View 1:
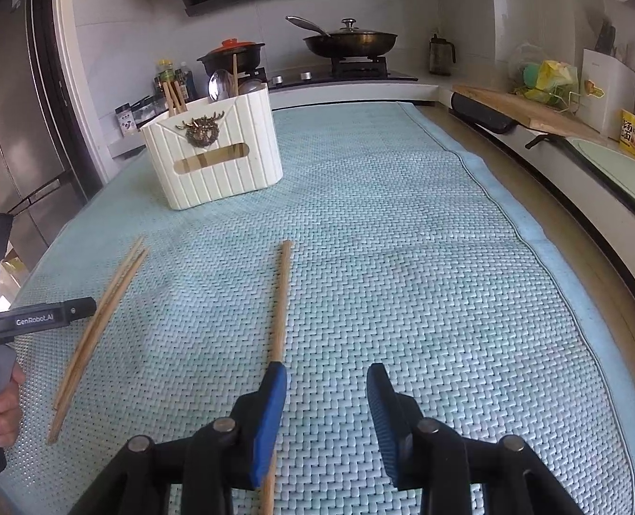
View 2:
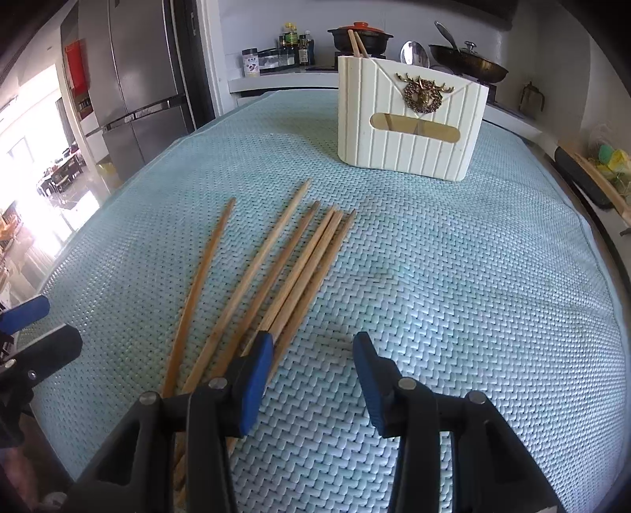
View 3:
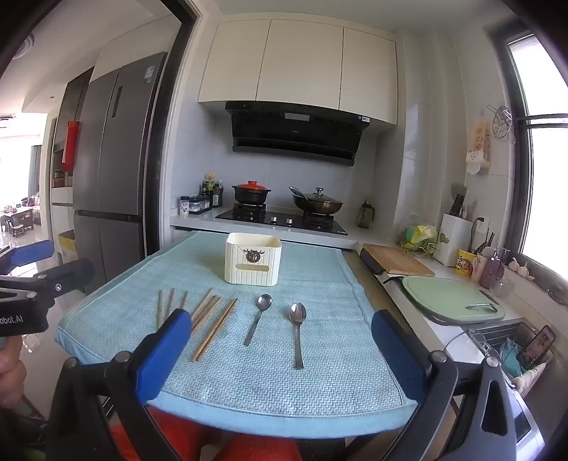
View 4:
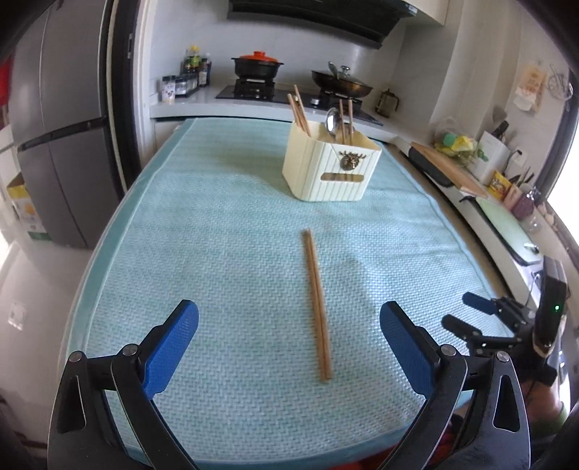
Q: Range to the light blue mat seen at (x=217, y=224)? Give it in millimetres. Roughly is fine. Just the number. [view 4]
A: 339
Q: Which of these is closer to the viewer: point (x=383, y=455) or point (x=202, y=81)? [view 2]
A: point (x=383, y=455)
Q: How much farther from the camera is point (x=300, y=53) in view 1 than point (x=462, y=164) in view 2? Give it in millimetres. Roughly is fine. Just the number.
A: 843
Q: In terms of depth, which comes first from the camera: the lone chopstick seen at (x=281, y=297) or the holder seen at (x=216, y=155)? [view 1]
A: lone chopstick
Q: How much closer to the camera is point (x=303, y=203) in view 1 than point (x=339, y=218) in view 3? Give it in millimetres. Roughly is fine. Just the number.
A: 1317
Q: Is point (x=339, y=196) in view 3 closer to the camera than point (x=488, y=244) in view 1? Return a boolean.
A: false
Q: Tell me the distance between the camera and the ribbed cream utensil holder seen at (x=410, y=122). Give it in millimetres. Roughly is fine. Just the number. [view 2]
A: 192
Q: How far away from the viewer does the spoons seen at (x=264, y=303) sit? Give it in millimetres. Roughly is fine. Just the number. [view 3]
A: 531
